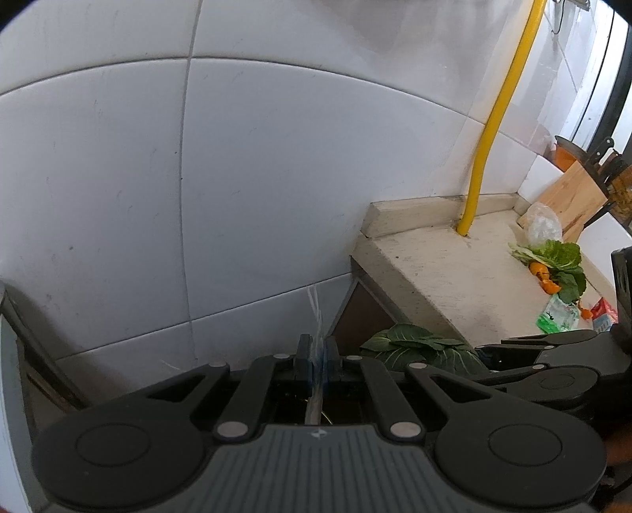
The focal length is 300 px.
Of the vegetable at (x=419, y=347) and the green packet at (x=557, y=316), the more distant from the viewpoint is the green packet.
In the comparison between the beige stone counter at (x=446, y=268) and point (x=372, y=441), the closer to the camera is point (x=372, y=441).
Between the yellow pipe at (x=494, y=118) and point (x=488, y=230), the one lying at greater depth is point (x=488, y=230).
